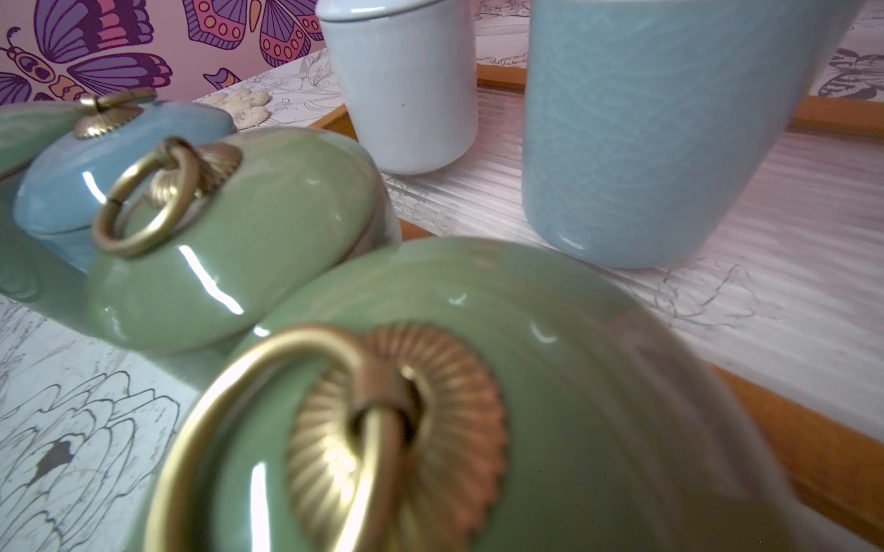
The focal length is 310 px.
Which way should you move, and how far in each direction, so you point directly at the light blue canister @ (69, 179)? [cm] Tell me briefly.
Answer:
11.4 centimeters left and 6.9 centimeters up.
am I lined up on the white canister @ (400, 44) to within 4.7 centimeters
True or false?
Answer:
false
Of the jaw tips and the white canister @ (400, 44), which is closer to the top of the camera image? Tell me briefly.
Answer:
The white canister @ (400, 44) is closer to the top edge than the jaw tips.
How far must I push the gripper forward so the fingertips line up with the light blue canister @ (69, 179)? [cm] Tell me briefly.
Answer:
3.4 centimeters.
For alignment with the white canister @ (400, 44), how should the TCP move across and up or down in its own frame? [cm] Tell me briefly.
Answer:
Go 1.6 centimeters left and 11.0 centimeters up.
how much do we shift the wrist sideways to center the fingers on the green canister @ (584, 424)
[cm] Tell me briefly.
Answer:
From here, 2.3 centimeters right.
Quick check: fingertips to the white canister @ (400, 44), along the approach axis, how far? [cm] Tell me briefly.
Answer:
Approximately 9.7 centimeters.
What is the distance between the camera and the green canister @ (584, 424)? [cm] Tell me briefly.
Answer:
Close to 4.9 centimeters.
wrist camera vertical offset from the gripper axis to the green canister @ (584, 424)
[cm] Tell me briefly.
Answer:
Shift 4.6 centimeters up to line up.
